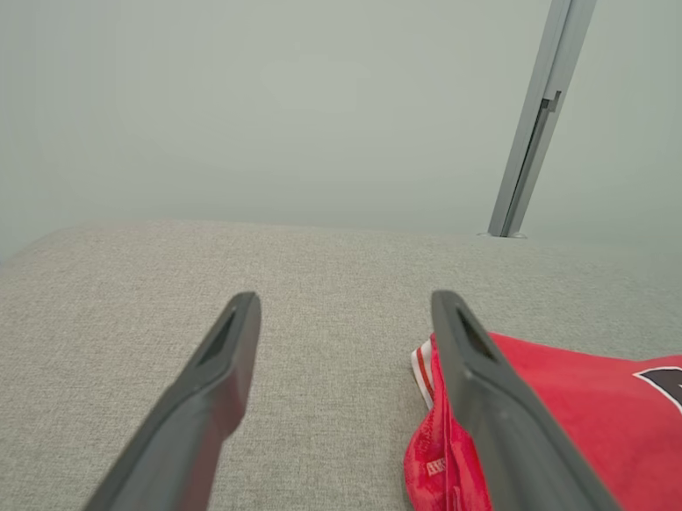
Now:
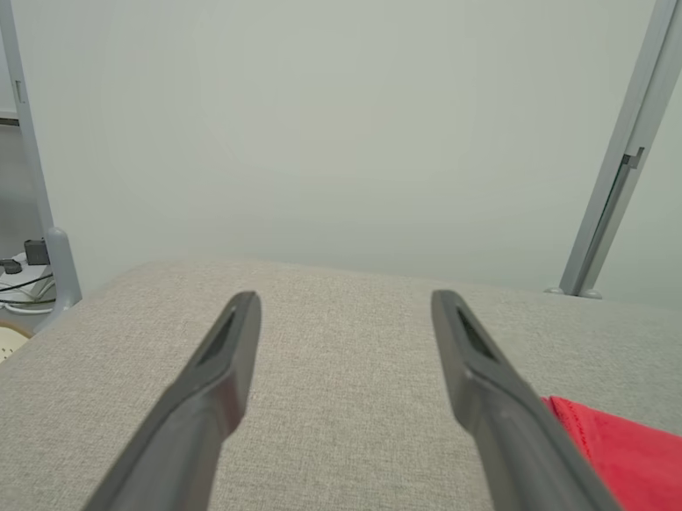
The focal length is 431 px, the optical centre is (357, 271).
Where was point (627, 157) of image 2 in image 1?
[545, 101]
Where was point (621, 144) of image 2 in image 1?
[539, 90]
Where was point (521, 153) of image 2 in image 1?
[446, 99]
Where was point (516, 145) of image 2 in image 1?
[441, 91]
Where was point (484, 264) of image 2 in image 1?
[417, 213]
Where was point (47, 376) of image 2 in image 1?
out of view
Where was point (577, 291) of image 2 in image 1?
[506, 231]
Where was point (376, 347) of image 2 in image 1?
[296, 293]
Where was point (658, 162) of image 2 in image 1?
[574, 105]
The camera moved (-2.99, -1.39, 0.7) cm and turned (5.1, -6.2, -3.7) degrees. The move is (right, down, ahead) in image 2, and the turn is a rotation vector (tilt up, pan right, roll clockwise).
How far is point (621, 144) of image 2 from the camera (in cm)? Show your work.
Match in image 1: (539, 90)
Lens distortion: small
With the camera's turn undone = (539, 90) rotated by (-5.1, 6.2, 3.7) degrees = (600, 139)
Disparity in x = 600 − 621 = -21 px
Pixels from centre = 600 − 357 = 243 px
Depth = (focal length × move right − pixels from centre × move ahead) / disparity = (431 × (-2.99) − 243 × 0.7) / (-21) = (-1288.69 − 170.1) / (-21) = -1458.79 / (-21) = 69.5 cm
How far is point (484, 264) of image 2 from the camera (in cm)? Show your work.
Match in image 1: (417, 213)
Lens distortion: small
With the camera's turn undone = (417, 213) rotated by (-5.1, 6.2, 3.7) degrees = (467, 256)
Disparity in x = 467 − 484 = -17 px
Pixels from centre = 467 − 357 = 110 px
Depth = (focal length × move right − pixels from centre × move ahead) / disparity = (431 × (-2.99) − 110 × 0.7) / (-17) = (-1288.69 − 77) / (-17) = -1365.69 / (-17) = 80.3 cm
